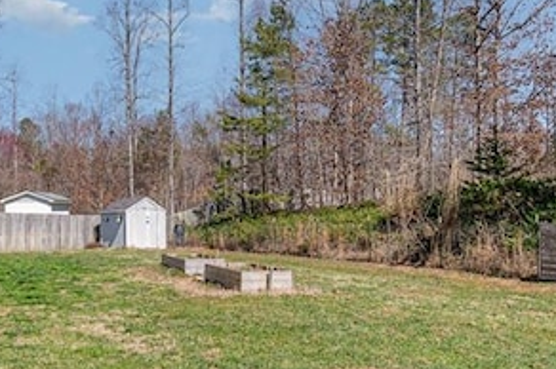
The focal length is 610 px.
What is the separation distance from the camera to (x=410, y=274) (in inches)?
533

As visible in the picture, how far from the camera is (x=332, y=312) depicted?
7671 millimetres

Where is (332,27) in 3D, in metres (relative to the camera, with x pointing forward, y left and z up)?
(24.22, -2.03, 6.01)

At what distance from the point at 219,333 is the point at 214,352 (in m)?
0.83

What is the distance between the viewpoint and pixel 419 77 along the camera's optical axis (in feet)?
68.4

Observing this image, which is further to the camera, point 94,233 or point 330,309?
point 94,233

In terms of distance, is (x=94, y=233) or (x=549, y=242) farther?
(x=94, y=233)

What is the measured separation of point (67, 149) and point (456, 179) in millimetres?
27004

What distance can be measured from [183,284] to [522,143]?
11.4 metres

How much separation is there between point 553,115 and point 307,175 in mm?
11356

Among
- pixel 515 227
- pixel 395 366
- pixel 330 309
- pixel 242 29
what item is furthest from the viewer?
pixel 242 29

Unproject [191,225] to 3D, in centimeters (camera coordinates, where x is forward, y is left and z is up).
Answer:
(3041, 443, -210)

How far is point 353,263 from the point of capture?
1697 cm

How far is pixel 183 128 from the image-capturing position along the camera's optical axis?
37176 millimetres

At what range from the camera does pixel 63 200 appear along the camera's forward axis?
1107 inches

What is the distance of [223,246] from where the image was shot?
2453 cm

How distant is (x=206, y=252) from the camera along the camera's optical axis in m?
21.1

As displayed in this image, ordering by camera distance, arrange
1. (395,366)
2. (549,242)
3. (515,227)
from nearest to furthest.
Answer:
(395,366) < (549,242) < (515,227)

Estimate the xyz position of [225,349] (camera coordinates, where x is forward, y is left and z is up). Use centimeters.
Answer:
(537, 48, -149)

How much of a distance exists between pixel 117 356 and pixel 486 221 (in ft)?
39.9

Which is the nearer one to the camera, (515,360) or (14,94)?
(515,360)

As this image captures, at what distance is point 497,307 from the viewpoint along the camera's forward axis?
8633 millimetres

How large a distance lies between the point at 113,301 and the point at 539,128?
554 inches
